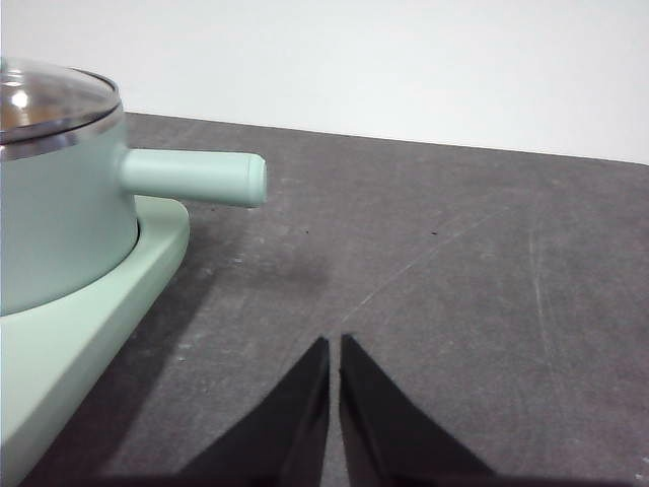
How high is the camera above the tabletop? 21.9 centimetres
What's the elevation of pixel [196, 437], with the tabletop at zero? 0.0 centimetres
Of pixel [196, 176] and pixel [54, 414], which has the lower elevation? Pixel [54, 414]
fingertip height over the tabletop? 13.1 centimetres
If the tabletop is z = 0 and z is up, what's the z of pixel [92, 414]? 0.0 centimetres
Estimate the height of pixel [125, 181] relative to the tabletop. 10.8 centimetres
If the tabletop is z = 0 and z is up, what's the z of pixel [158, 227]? 5.7 centimetres
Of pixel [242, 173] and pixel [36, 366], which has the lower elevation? Pixel [36, 366]
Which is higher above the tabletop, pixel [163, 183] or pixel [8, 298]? Pixel [163, 183]
